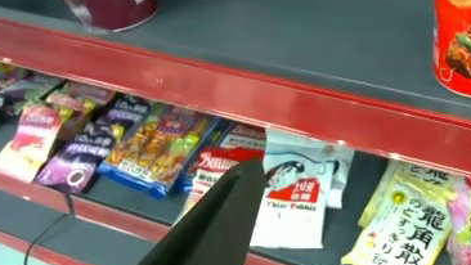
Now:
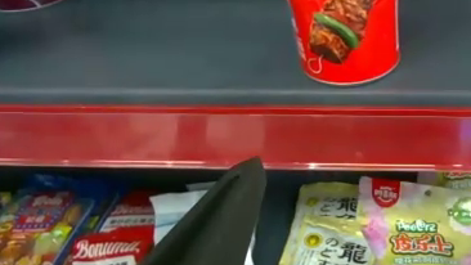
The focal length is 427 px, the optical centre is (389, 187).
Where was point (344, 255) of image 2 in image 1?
[423, 218]
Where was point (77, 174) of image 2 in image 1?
hidden
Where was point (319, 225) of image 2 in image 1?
[407, 184]
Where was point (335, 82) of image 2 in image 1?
[459, 93]
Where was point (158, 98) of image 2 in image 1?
[305, 76]
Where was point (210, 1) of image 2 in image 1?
out of view
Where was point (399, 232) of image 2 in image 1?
out of view
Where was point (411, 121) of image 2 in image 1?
out of view
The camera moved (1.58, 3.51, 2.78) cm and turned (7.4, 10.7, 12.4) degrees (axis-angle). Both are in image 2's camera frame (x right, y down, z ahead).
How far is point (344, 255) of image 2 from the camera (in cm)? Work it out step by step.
Same point in image 1: (423, 218)
Lens distortion: small
Corrected for the turn = (423, 218) rotated by (-7.4, -10.7, -12.4) degrees = (355, 275)
Parallax in y = 275 − 255 = 20 px
Pixels from centre = 275 − 187 = 88 px
Depth = (focal length × move down − pixels from centre × move ahead) ÷ parallax = (427 × 3.51 − 88 × 2.78) ÷ 20 = (1498.77 − 244.64) ÷ 20 = 1254.13 ÷ 20 = 62.7 cm
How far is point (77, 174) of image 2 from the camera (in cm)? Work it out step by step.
Same point in image 1: hidden, so can't triangulate
Depth by eye ≈ 75.9 cm
